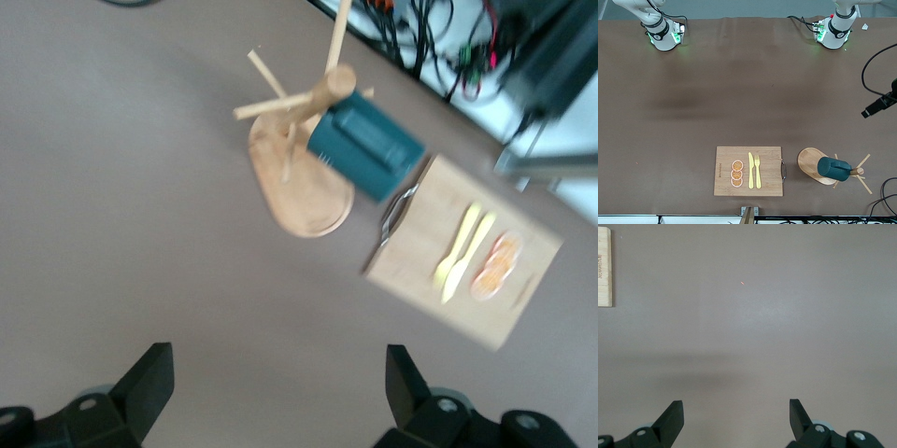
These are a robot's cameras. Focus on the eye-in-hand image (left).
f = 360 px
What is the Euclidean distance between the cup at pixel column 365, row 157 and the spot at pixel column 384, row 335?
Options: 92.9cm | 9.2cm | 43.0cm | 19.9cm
43.0cm
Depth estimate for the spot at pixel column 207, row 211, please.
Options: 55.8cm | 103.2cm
55.8cm
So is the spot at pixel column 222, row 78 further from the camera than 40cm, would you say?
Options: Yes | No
Yes
